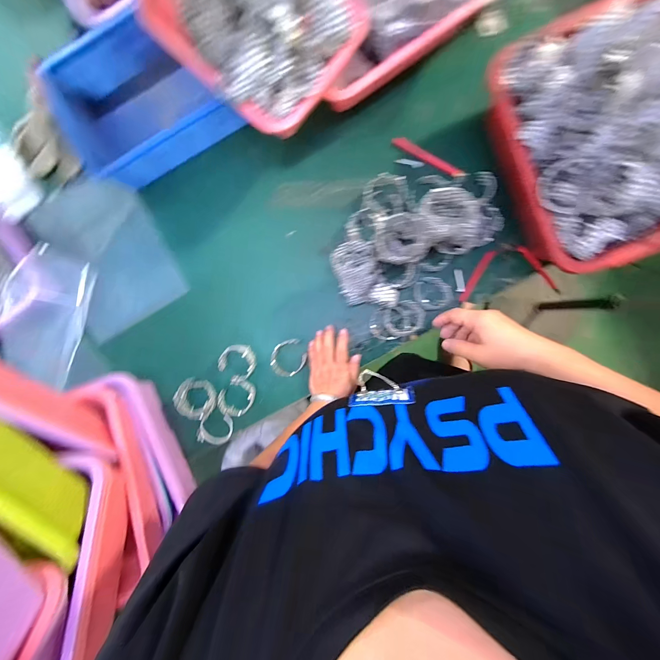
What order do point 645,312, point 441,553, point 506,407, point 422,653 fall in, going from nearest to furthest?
point 422,653 → point 441,553 → point 506,407 → point 645,312

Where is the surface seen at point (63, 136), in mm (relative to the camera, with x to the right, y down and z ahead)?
(-482, -350, 513)

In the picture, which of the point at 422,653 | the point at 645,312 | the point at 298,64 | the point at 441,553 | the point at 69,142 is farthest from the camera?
the point at 645,312

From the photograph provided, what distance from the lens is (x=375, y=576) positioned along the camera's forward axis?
140 mm

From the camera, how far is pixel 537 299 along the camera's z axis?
1.084 metres

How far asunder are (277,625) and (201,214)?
0.585m

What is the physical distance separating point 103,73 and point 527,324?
1451 mm

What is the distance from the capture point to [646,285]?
1.014 metres

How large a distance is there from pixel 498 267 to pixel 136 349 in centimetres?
69.9

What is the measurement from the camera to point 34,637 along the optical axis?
0.911ft

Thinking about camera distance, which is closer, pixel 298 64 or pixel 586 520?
pixel 586 520

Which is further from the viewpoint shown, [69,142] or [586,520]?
[69,142]

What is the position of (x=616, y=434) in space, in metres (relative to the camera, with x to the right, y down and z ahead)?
(0.163, 0.059, 0.161)

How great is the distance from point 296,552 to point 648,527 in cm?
16.2

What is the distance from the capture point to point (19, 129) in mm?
519

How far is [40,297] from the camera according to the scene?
0.501 m

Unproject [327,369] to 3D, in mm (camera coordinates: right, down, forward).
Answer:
(-4, 70, 501)

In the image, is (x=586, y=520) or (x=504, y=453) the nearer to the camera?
(x=586, y=520)

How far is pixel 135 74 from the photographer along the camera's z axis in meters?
0.516

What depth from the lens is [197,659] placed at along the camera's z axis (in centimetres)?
13.0

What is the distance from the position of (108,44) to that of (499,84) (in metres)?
0.629

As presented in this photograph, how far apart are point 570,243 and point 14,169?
3.126ft

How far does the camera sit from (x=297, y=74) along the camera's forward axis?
35.3 centimetres
